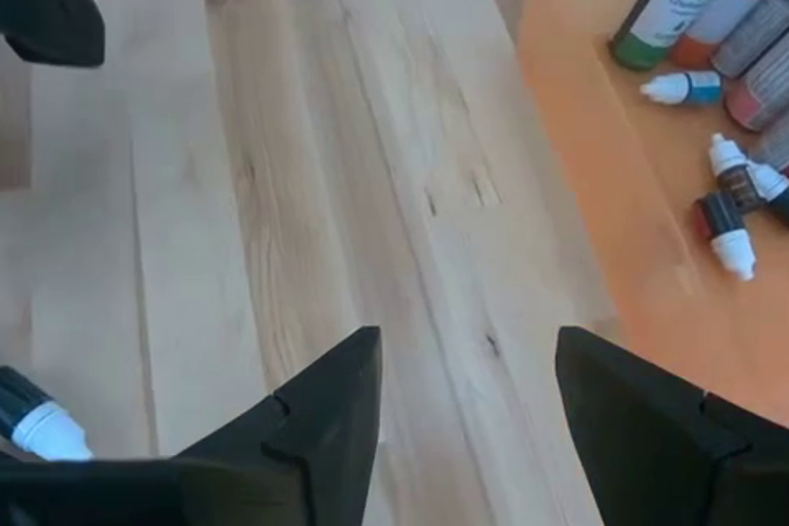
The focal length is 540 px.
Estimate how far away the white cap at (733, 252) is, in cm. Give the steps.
Real span ≈ 2.6 cm
Endpoints: (727, 232), (743, 280)
Span in the image = √((743 − 727)² + (280 − 232)²) = 51 px
Depth = focal length × real span ÷ span in the image = 540 × 2.6 ÷ 51 = 27.5 cm
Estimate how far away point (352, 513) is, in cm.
8.2
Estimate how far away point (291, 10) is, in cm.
30.9
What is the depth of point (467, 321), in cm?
25.0
